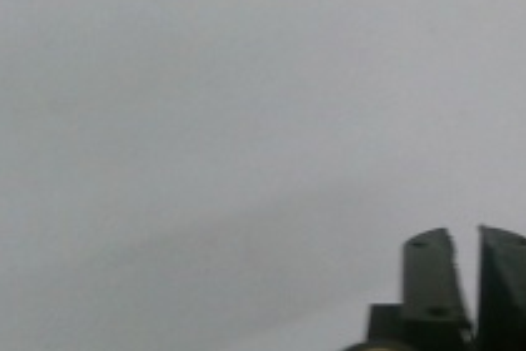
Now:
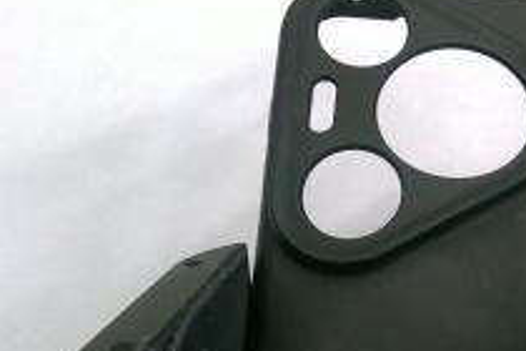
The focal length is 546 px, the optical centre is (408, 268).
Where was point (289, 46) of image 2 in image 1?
moved
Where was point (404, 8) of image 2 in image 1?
moved
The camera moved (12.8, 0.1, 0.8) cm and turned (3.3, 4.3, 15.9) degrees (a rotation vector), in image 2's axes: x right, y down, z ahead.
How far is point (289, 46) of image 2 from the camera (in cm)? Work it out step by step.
Match in image 1: it moved, so can't triangulate
Depth ≈ 9.4 cm
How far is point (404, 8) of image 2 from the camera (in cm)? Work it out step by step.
Match in image 1: it moved, so can't triangulate
Depth ≈ 9.8 cm
